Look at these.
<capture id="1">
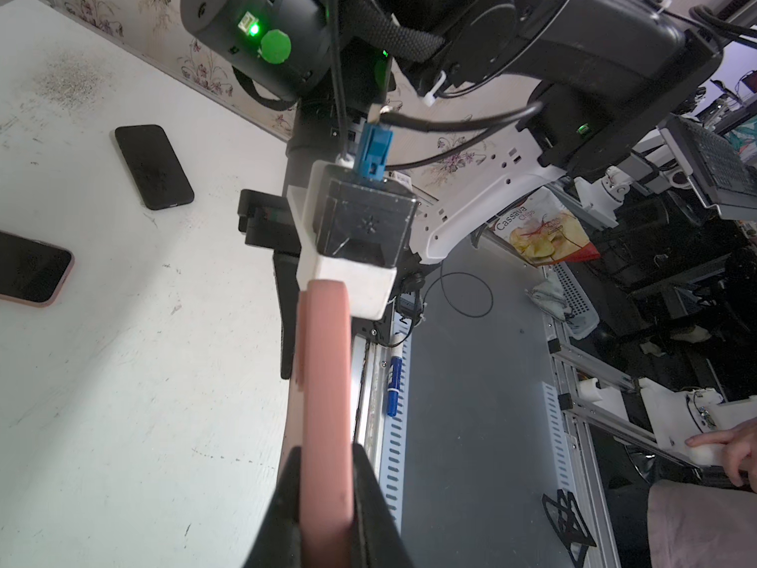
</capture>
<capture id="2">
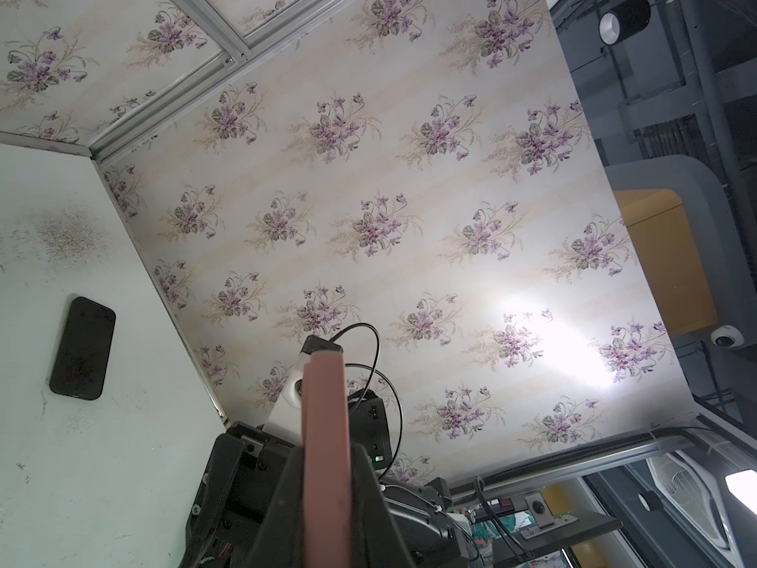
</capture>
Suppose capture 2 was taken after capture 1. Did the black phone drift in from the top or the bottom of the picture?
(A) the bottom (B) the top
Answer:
(B)
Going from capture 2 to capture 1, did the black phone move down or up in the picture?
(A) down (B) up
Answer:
(B)
